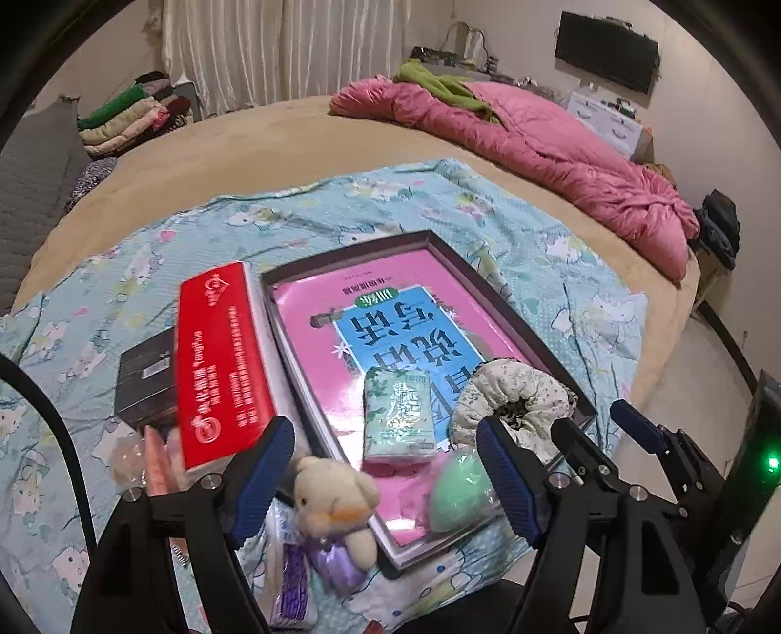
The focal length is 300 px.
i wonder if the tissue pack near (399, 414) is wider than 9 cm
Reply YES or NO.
NO

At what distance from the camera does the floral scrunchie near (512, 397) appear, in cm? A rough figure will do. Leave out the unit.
23

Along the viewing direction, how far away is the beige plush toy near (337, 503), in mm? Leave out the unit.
147

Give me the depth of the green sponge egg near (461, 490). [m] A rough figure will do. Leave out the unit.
0.18

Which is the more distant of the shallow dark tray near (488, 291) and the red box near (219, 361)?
shallow dark tray

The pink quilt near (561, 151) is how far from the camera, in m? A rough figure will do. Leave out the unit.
0.57

